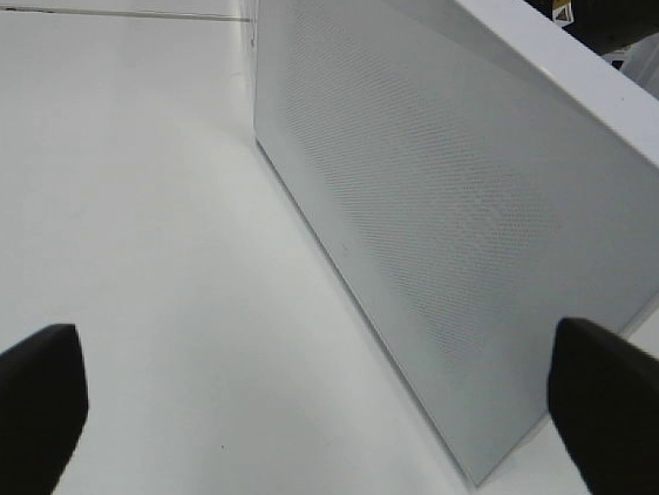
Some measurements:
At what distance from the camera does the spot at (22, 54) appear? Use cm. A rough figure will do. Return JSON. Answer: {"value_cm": 58}
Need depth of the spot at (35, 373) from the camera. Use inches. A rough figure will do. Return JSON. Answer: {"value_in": 4}
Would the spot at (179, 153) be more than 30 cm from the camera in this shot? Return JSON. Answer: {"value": true}
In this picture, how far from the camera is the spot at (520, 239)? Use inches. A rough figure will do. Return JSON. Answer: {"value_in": 10}
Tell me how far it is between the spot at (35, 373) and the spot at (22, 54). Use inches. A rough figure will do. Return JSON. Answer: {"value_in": 23}
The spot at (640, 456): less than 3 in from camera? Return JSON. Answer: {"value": false}
